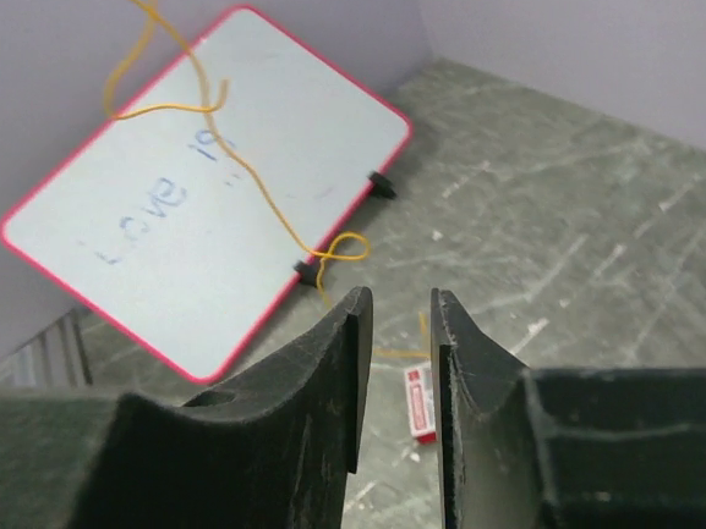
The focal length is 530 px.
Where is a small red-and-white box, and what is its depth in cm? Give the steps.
Pixel: (417, 375)
Endpoints: (416, 365), (423, 443)
Span in the image = √((423 − 416)² + (443 − 365)²) = 78 px
Real span ≈ 7.1 cm
Distance = focal length × real span ÷ span in the image = 530 × 7.1 ÷ 78 = 48.2 cm
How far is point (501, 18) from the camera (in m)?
0.740
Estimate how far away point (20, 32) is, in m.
0.594
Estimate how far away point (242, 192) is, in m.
0.648
